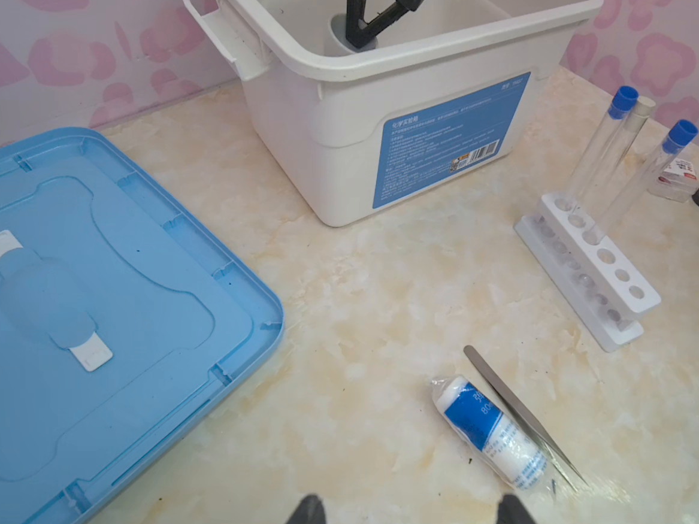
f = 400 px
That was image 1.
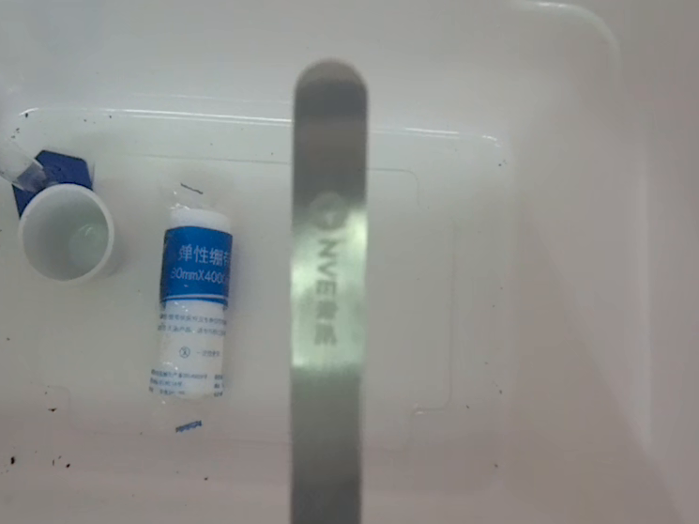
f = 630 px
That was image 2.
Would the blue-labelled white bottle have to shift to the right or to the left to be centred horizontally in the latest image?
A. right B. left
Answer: A. right
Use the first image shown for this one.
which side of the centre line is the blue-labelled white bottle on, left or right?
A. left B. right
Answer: B. right
